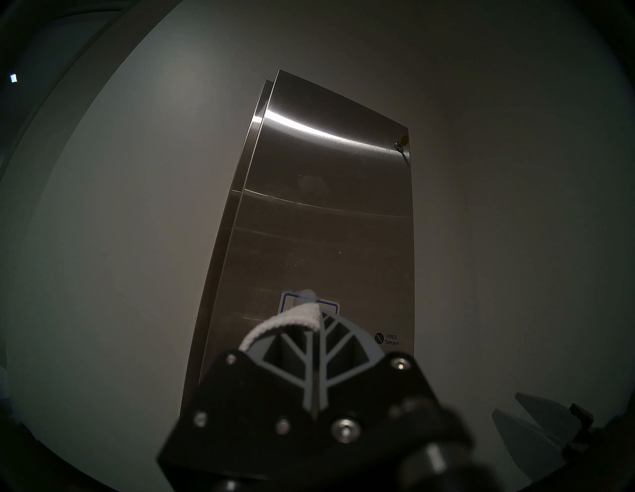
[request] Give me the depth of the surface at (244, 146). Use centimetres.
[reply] 37.7cm from the camera.
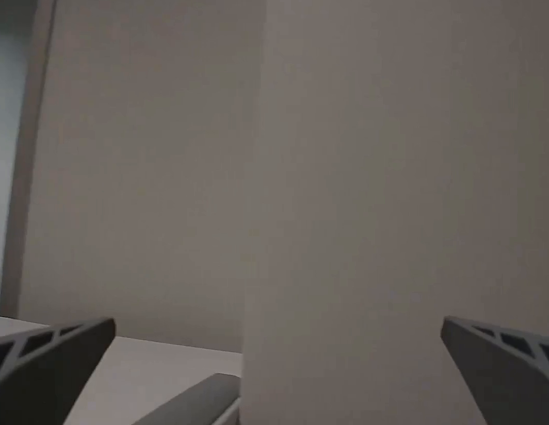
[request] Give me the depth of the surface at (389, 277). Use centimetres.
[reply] 37.9cm from the camera.
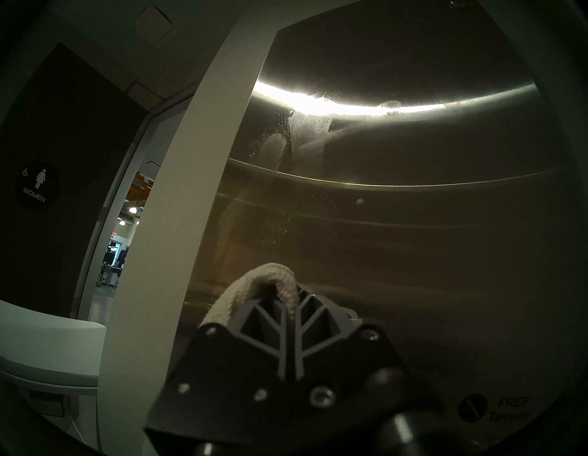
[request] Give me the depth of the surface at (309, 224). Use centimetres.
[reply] 17.1cm from the camera.
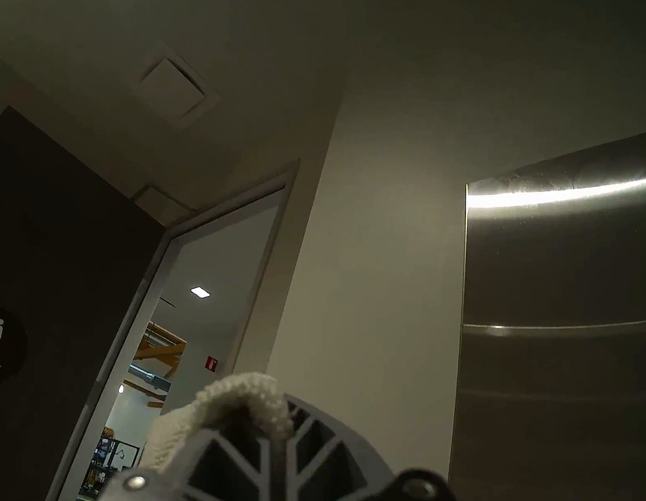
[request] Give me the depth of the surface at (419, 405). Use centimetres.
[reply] 40.0cm from the camera.
